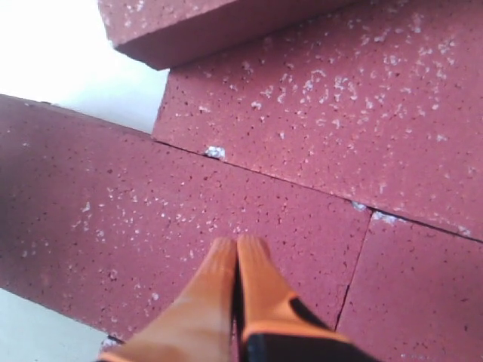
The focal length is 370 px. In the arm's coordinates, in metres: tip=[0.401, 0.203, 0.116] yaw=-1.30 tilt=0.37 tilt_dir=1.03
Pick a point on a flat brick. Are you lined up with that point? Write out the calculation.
Flat brick: pixel (152, 227)
Spot straight below the gripper: (276, 212)
Gap right in the picture ≈ -0.071 m
Gap up in the picture ≈ -0.013 m
Picture right, in the arm's axes = (cos(yaw), sin(yaw)) = (cos(-1.30), sin(-1.30)) = (0.267, -0.964)
Picture up, in the arm's axes = (-sin(yaw), cos(yaw)) = (0.964, 0.267)
Move = gap right × picture right + gap up × picture up = -0.071 × (0.267, -0.964) + (-0.013) × (0.964, 0.267) = (-0.031, 0.065) m
Goal = tip + move = (0.401, 0.203) + (-0.031, 0.065) = (0.370, 0.268) m
Length of the move = √((-0.031)² + 0.065²) = 0.072 m
Lined up (within 0.02 m)? 0.072 ≥ 0.02, so no
